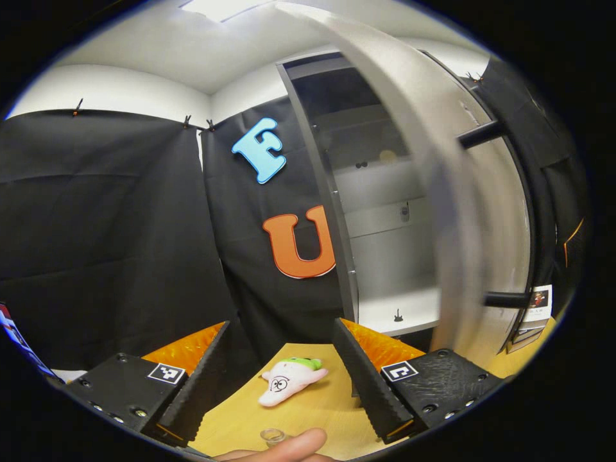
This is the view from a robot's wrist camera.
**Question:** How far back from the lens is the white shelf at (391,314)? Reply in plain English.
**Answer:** Along the camera's viewing axis, the white shelf at (391,314) is 0.323 meters out.

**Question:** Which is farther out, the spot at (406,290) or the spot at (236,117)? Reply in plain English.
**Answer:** Out of the spot at (406,290) and the spot at (236,117), the one further from the camera is the spot at (236,117).

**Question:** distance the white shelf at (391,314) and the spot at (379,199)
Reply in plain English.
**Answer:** A string stretched from the white shelf at (391,314) to the spot at (379,199) would measure 0.314 meters.

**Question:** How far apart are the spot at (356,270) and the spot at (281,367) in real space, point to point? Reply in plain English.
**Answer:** Taking depth into account, the spot at (356,270) and the spot at (281,367) are 0.381 meters apart.

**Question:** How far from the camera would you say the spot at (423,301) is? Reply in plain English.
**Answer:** The distance from the camera to the spot at (423,301) comes out to 0.340 meters.

